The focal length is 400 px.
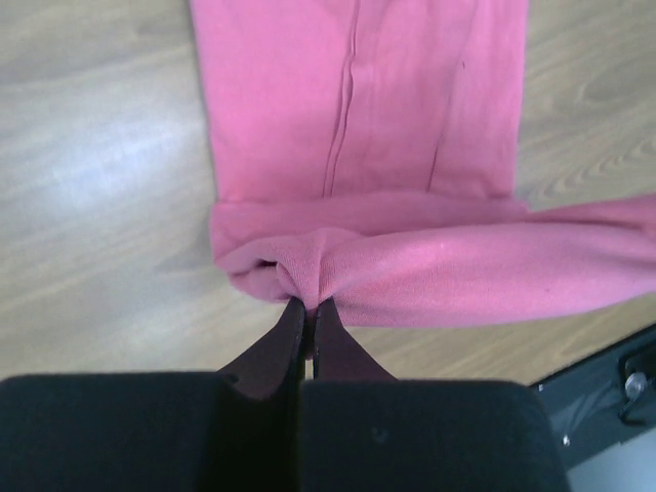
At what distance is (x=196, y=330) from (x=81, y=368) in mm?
86

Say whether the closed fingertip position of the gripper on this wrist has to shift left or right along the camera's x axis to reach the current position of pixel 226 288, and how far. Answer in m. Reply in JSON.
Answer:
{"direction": "left", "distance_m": 0.073}

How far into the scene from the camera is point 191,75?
26.5 cm

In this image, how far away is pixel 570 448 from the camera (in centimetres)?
44.0

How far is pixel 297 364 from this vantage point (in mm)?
83

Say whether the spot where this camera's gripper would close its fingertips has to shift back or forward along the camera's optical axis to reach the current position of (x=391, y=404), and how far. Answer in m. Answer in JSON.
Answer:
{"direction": "back", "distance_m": 0.117}

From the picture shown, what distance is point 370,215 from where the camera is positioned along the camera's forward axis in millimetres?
300

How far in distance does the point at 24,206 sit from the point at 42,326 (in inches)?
3.35

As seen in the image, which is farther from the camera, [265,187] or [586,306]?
[265,187]

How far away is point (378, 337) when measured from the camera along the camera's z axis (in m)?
0.350

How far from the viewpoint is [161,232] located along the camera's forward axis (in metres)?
0.285

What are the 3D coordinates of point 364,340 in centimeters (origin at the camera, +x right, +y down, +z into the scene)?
(2.9, 7.8, 34.7)

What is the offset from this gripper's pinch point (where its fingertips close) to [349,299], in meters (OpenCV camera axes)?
(0.014, 0.001, 0.011)

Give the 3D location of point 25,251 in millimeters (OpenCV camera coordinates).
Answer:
(-205, 0, 267)

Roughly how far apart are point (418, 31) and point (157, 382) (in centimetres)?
31.8

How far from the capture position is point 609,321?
16.24 inches

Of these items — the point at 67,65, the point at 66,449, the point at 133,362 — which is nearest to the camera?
the point at 66,449

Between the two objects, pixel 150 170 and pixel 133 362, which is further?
pixel 133 362

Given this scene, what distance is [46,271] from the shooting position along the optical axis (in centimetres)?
27.3

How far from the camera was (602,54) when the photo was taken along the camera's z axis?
33.6 cm

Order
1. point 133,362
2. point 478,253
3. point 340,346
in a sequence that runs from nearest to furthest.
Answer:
1. point 340,346
2. point 478,253
3. point 133,362

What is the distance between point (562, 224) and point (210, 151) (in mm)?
231

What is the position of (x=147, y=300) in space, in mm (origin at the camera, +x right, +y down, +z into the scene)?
(-135, 37, 294)

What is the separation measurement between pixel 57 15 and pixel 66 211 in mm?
120

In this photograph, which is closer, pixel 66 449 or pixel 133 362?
pixel 66 449

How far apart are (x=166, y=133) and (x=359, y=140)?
0.136 m

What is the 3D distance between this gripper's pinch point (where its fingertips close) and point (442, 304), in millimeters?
68
